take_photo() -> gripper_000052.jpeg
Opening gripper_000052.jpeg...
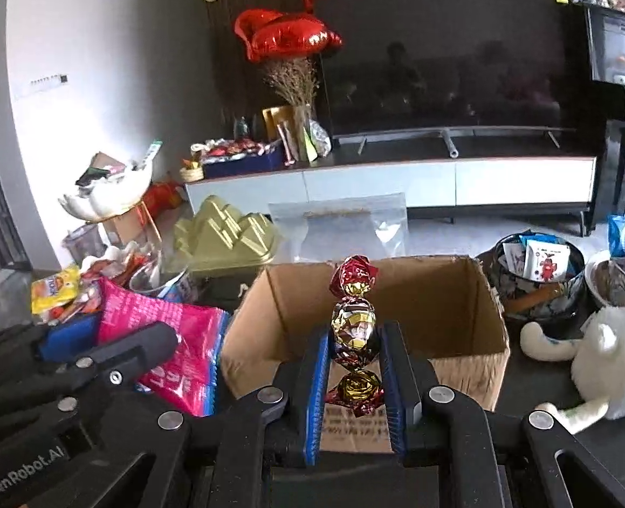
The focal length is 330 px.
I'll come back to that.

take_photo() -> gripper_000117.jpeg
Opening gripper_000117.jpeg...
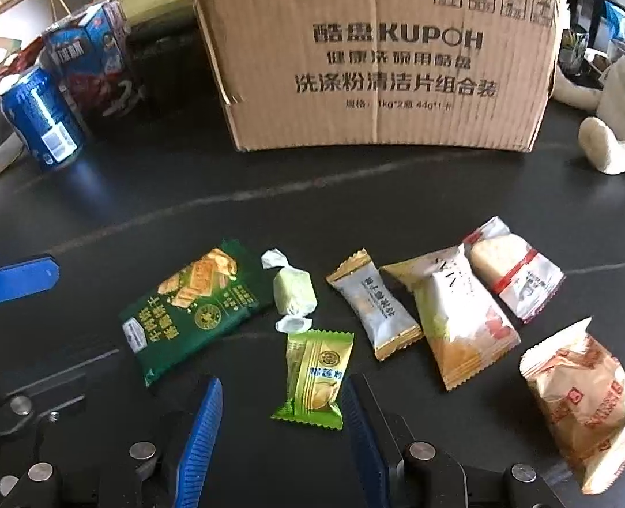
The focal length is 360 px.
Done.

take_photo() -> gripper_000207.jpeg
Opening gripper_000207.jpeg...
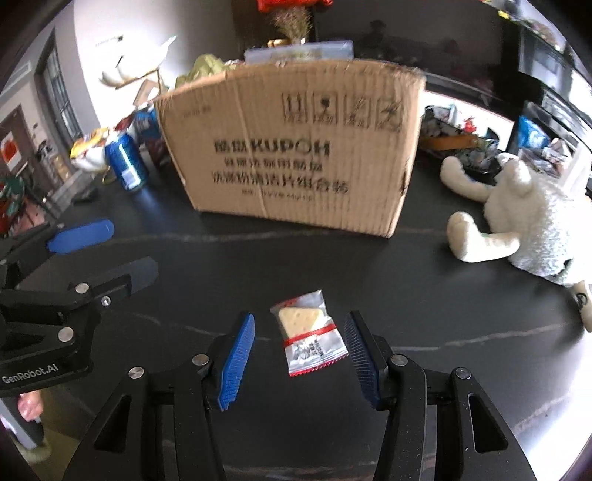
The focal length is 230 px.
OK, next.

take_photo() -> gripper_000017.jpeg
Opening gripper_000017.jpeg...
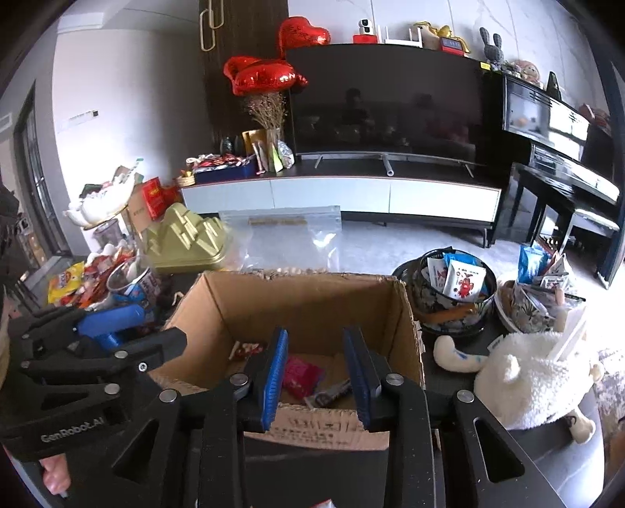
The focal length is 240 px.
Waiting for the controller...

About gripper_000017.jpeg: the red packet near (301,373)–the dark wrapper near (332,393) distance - 49 millimetres
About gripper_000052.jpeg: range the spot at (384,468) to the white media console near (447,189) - 1206 millimetres
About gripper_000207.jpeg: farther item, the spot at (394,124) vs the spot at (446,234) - the spot at (446,234)
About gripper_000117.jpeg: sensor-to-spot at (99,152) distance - 305 millimetres
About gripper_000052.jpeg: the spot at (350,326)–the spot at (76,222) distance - 2506 millimetres
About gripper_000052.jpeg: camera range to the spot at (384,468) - 286 millimetres
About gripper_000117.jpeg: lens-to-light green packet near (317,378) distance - 149 millimetres
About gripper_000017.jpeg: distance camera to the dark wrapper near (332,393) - 278 millimetres
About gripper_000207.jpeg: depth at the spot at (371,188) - 172 millimetres
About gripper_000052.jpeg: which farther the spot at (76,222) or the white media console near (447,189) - the spot at (76,222)
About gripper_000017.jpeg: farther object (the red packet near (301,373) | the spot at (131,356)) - the red packet near (301,373)
